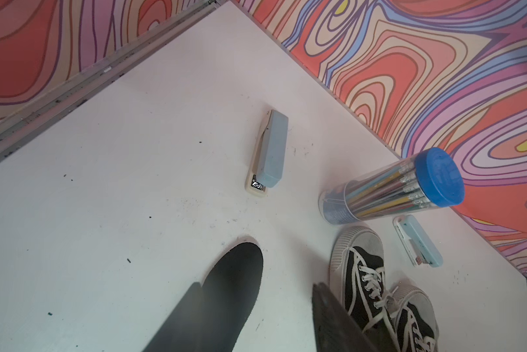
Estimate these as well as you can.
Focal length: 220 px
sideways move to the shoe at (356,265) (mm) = 167 to the right
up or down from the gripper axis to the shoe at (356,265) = down
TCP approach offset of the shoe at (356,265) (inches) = 7.7
